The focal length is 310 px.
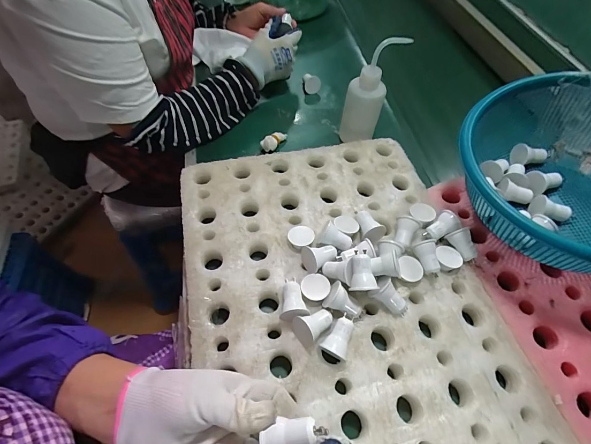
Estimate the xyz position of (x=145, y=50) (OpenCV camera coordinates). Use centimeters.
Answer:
(-22.7, -26.0, 46.4)

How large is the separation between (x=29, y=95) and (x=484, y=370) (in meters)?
0.747

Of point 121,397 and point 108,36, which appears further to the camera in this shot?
point 108,36

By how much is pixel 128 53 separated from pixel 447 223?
489 millimetres

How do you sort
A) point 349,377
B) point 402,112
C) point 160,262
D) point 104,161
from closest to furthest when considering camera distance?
point 349,377 → point 104,161 → point 160,262 → point 402,112

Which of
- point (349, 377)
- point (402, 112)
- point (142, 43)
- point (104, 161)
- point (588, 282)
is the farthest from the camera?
point (402, 112)

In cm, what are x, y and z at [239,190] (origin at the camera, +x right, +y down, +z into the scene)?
(-8.4, -4.8, 45.8)

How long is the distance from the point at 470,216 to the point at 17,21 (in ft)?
2.054

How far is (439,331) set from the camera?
1.195 ft

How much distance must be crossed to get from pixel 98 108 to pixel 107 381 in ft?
1.197

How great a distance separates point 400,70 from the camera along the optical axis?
49.24 inches

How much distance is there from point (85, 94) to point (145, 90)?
0.076 metres

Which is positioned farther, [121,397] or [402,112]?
[402,112]

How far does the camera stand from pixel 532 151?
1.488 ft

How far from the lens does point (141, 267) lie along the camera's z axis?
89.0 cm

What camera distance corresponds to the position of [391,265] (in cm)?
35.9

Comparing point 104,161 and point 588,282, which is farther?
point 104,161

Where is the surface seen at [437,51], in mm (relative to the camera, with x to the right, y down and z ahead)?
(517, -623, 1120)

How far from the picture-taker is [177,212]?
0.740 meters

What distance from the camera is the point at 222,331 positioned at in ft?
1.146

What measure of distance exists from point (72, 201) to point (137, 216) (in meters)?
0.793

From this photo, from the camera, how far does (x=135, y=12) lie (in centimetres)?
42.8

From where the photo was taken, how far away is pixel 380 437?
0.989 ft
